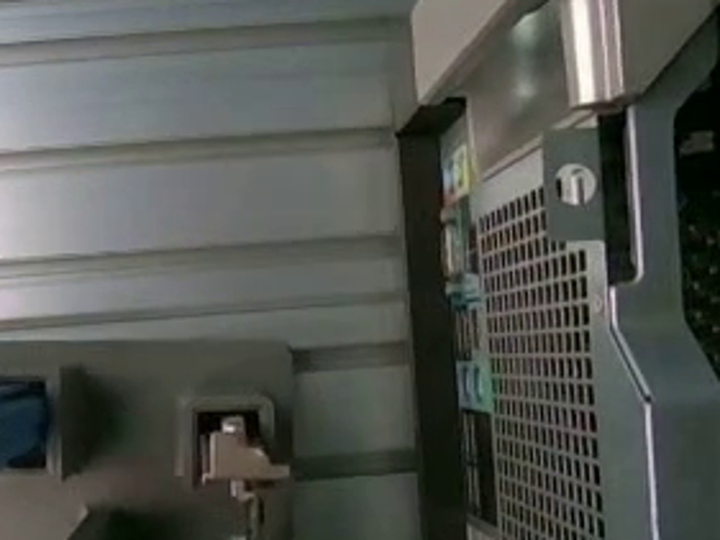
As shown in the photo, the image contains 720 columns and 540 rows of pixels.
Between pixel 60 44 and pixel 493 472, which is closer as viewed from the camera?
pixel 493 472

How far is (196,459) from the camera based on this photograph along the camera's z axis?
1.052ft

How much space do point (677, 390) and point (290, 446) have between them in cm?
17.9

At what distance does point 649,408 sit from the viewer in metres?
0.21

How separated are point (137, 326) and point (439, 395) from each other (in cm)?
11.1

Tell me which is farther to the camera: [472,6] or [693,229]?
[693,229]

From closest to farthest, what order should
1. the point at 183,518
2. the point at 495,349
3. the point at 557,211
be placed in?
the point at 557,211 < the point at 495,349 < the point at 183,518

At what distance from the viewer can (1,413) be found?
24.6cm

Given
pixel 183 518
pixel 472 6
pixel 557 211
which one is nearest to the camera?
pixel 557 211

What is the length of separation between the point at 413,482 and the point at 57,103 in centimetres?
19.0

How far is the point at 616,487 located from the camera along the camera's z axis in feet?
0.74

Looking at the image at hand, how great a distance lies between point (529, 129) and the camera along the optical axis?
0.28 m

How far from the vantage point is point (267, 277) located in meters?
0.37

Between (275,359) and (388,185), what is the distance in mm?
76

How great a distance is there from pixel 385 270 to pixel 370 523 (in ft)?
0.31

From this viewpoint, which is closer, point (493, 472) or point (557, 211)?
point (557, 211)

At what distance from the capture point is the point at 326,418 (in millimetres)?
369

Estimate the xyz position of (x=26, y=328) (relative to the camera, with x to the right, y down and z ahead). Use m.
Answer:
(-0.122, 0.021, 0.357)

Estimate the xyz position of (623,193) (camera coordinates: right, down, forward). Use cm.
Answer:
(5.7, -1.6, 23.2)

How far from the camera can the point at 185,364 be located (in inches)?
14.13

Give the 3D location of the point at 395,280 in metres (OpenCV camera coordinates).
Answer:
(0.012, 0.004, 0.376)

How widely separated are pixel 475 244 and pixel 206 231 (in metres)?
0.10

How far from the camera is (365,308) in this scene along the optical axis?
1.227 feet
